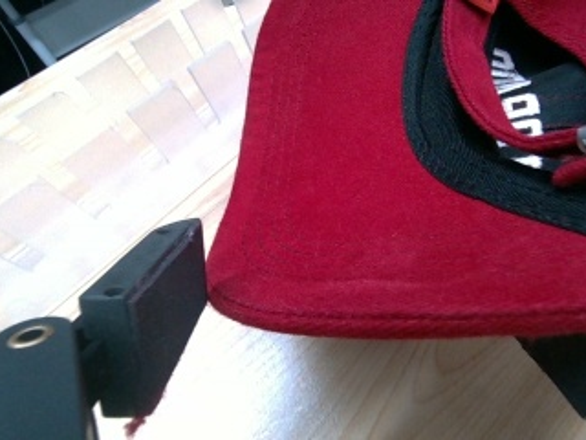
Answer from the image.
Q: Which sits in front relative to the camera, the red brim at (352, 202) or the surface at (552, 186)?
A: The surface at (552, 186)
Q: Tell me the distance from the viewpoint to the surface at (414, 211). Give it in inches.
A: Approximately 5.4 inches
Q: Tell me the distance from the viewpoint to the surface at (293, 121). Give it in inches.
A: Approximately 7.3 inches
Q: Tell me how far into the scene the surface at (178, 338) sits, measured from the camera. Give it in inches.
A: Approximately 3.3 inches
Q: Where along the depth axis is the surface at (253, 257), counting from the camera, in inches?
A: Approximately 5.3 inches
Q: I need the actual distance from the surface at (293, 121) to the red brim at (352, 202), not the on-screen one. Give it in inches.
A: Approximately 2.2 inches
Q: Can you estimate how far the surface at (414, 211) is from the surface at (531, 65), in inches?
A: Approximately 4.2 inches
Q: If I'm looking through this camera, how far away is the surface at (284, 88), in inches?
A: Approximately 7.8 inches
